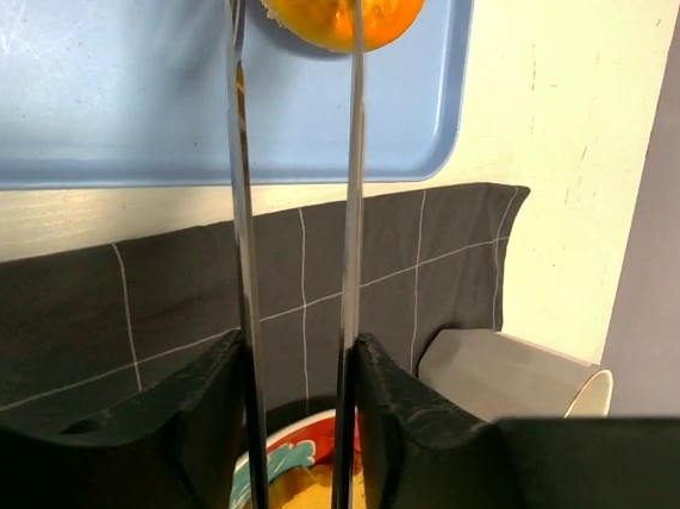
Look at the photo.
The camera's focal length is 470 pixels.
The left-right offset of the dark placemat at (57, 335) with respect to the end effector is 10 cm to the left.
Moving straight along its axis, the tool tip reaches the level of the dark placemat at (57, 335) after 2 cm.
